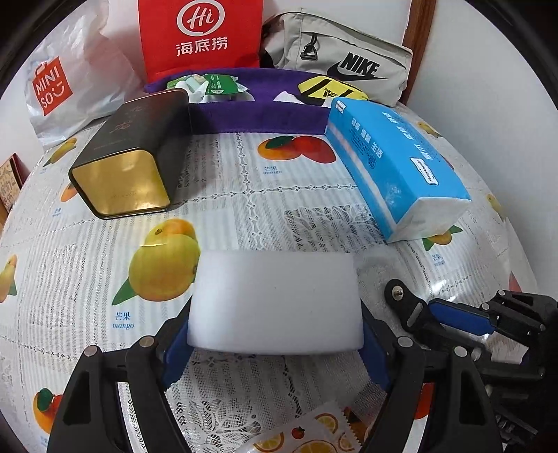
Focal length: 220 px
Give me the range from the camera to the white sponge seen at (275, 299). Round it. Around 9 cm.
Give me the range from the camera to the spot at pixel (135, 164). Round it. Around 11 cm.
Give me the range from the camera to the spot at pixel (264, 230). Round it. Around 15 cm.
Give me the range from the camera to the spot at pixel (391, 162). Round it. Around 13 cm.
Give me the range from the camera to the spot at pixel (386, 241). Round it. Around 16 cm.
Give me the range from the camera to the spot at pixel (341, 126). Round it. Around 19 cm.
